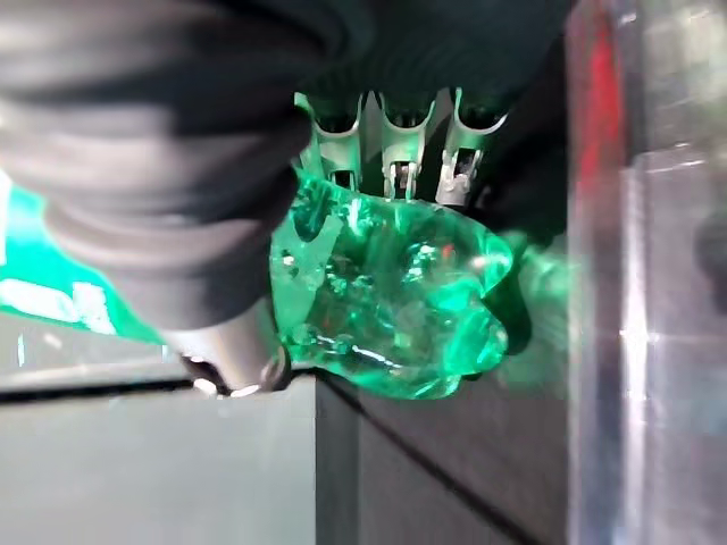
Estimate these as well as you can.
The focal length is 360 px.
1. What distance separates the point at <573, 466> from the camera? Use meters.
0.112 meters
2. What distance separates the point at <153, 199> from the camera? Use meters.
0.049 meters
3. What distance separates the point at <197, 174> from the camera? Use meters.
0.047 meters
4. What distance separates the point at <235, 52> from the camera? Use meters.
0.042 meters
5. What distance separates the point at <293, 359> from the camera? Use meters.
0.114 meters
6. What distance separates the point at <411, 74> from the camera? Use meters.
0.072 meters
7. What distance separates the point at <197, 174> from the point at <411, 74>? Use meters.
0.050 meters
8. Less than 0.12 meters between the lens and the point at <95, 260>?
yes
